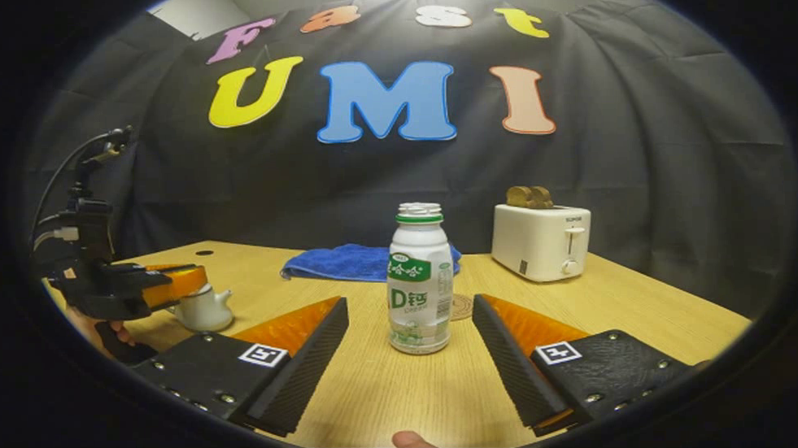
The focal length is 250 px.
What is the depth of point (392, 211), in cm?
61.3
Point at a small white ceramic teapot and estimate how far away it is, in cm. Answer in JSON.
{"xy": [202, 312], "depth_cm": 19.2}
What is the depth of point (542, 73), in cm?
51.5
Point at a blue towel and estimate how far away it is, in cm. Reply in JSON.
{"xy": [351, 262], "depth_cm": 48.8}
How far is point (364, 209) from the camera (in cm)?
61.5
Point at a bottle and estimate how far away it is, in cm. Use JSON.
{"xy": [420, 271], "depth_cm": 19.9}
